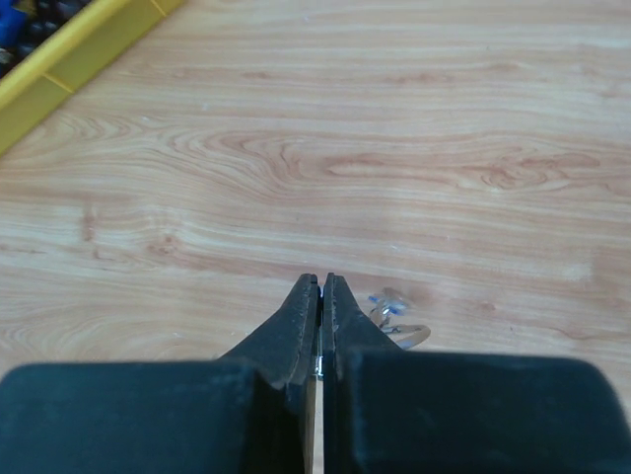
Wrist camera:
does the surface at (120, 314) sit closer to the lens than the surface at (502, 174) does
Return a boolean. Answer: False
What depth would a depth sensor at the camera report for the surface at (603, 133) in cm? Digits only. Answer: 31.0
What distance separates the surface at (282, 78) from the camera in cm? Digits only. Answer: 38.6
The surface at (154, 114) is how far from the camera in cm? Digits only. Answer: 41.5
